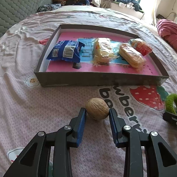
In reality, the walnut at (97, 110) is 2.8 cm wide.
